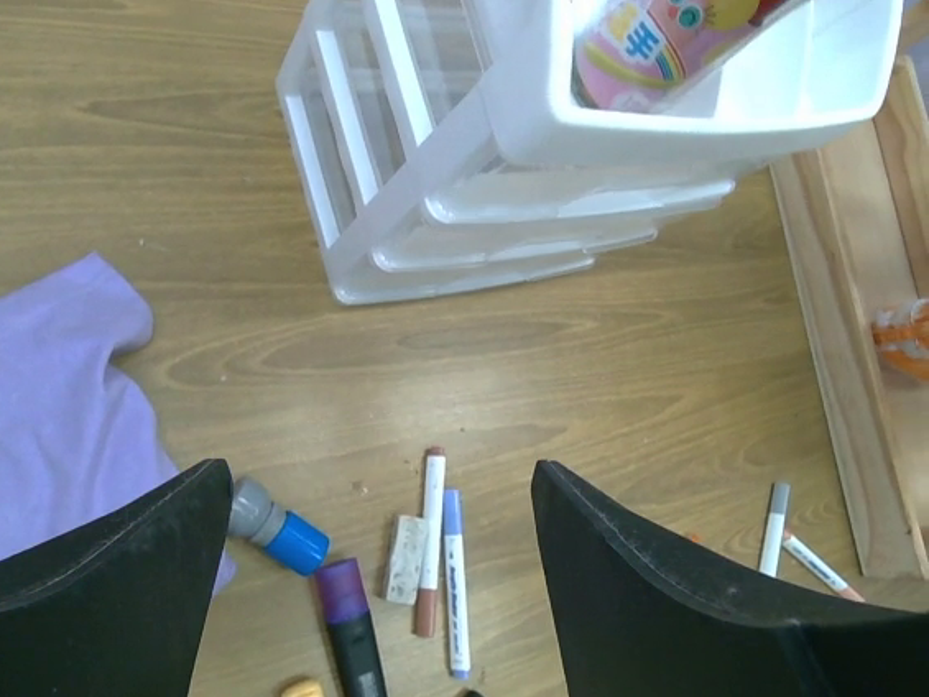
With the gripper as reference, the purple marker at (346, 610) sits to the left.
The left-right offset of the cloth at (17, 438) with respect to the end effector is 18.1 centimeters to the left.
